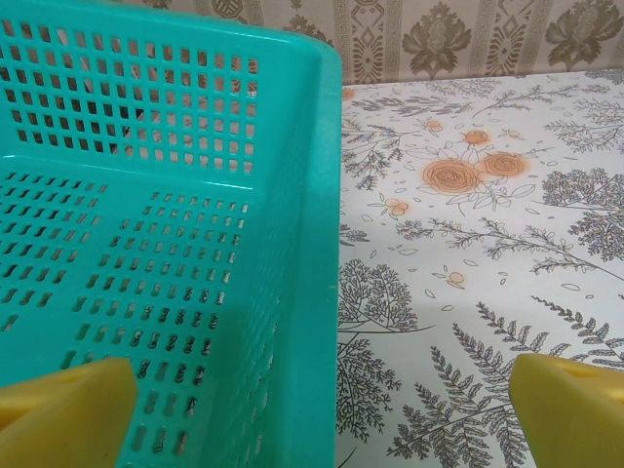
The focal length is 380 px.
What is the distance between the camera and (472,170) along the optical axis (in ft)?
0.910

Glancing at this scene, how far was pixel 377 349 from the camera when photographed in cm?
19.0

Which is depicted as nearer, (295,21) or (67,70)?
(67,70)

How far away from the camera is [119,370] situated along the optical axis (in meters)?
0.088

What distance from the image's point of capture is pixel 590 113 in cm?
31.2

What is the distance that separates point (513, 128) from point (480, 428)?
0.244 metres

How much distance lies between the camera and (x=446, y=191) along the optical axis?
26.4 cm

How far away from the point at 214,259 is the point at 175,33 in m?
0.127

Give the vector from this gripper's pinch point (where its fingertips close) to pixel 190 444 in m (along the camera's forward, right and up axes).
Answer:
(0.061, -0.053, -0.052)

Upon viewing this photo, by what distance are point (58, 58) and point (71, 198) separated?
8.1 cm

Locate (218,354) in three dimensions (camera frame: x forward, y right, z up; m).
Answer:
(0.180, -0.046, -0.057)

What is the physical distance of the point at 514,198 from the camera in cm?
25.3

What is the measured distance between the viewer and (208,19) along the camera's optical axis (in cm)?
21.1

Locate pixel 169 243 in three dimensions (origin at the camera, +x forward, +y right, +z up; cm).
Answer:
(22.2, -8.6, -0.5)

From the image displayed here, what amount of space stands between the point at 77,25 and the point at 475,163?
10.54 inches

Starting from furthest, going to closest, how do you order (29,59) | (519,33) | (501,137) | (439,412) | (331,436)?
(519,33), (501,137), (29,59), (439,412), (331,436)

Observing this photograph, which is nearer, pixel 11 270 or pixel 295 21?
pixel 11 270

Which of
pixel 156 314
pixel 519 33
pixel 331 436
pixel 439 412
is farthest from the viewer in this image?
pixel 519 33

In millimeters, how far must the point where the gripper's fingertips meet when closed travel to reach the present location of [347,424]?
90

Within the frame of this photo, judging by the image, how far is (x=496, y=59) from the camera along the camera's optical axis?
1.305 feet

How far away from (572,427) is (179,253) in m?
0.195

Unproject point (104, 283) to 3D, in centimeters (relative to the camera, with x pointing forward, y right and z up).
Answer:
(19.9, -11.1, -2.6)

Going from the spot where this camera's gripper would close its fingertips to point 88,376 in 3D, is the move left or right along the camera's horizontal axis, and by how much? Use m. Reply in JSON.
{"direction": "left", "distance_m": 0.050}

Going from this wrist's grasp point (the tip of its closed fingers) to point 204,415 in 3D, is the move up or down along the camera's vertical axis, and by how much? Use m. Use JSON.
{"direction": "down", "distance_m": 0.043}

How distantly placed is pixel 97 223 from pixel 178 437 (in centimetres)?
13.5

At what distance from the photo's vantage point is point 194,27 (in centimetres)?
20.5
